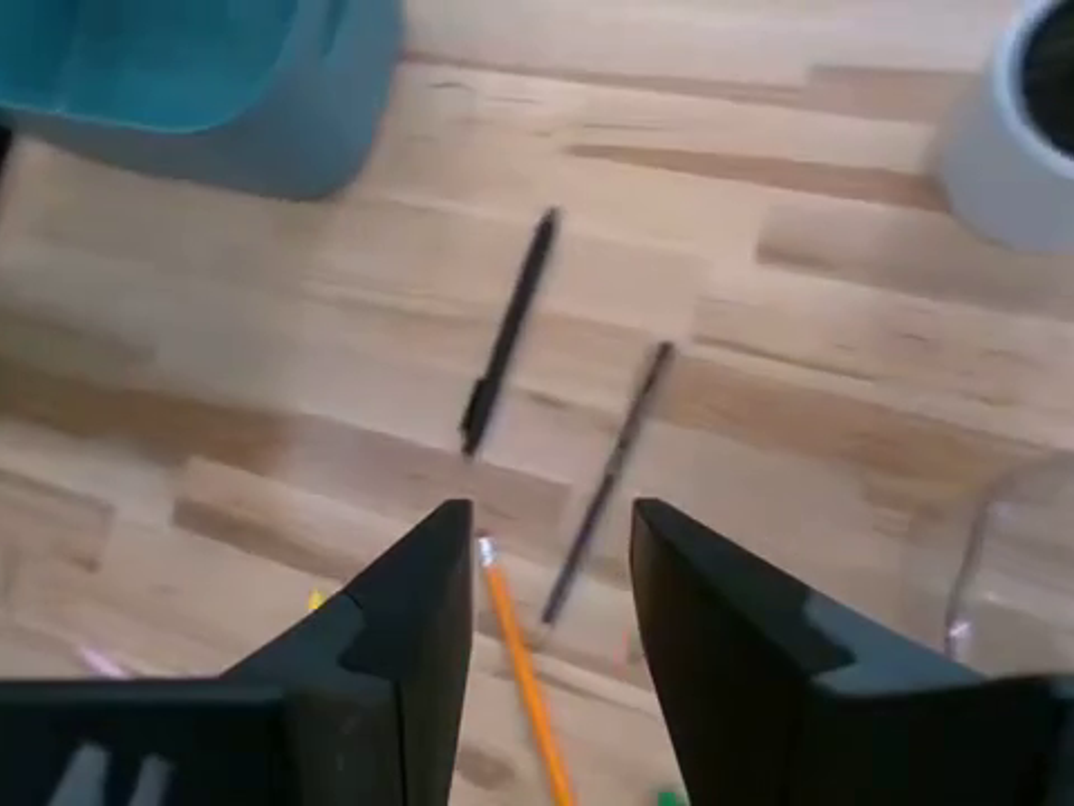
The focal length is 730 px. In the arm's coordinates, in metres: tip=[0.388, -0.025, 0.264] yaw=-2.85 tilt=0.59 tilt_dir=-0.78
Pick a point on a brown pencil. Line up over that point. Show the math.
Brown pencil: pixel (607, 480)
Spot straight below the gripper: (675, 517)
Gap right in the picture ≈ -0.034 m
Gap up in the picture ≈ 0.019 m
Picture right, in the arm's axes = (cos(yaw), sin(yaw)) = (cos(-2.85), sin(-2.85)) = (-0.958, -0.287)
Picture up, in the arm's axes = (-sin(yaw), cos(yaw)) = (0.287, -0.958)
Move = gap right × picture right + gap up × picture up = -0.034 × (-0.958, -0.287) + 0.019 × (0.287, -0.958) = (0.038, -0.008) m
Goal = tip + move = (0.388, -0.025) + (0.038, -0.008) = (0.426, -0.033) m
Distance to move = √(0.038² + (-0.008)²) = 0.039 m
Lined up to begin with (within 0.02 m)? 0.039 ≥ 0.02, so no
